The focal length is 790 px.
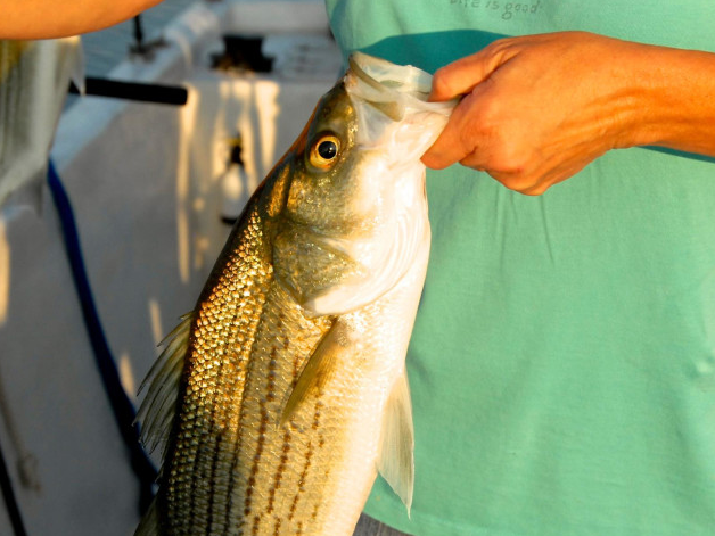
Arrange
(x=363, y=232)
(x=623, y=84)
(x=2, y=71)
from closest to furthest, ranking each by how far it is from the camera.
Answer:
(x=623, y=84)
(x=363, y=232)
(x=2, y=71)

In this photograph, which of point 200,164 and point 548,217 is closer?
point 548,217

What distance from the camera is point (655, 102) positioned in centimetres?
101

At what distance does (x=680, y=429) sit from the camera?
1.25m

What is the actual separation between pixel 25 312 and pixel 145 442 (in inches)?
48.4

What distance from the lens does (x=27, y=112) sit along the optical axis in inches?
89.2

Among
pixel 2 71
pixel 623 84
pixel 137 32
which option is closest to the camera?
pixel 623 84

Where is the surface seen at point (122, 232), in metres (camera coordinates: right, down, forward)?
(-0.94, -0.14, 3.12)

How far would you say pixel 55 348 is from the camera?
2499 mm

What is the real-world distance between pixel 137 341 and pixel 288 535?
2.09m

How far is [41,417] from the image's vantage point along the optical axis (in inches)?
93.2

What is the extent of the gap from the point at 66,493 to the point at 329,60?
2946 mm

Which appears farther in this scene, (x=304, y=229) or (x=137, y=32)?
(x=137, y=32)

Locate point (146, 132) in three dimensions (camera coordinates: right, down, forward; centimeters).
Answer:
(-91, -58, 337)

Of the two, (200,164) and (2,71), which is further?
(200,164)

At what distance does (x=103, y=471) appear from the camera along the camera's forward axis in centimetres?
265

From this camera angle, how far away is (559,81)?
38.5 inches

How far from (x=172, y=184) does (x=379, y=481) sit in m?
2.58

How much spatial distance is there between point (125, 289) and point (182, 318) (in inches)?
77.7

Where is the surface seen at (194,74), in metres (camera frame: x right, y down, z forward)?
(-0.86, -1.01, 4.12)

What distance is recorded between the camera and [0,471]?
200 cm

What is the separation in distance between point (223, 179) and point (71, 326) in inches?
59.5

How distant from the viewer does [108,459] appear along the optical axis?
8.85 feet
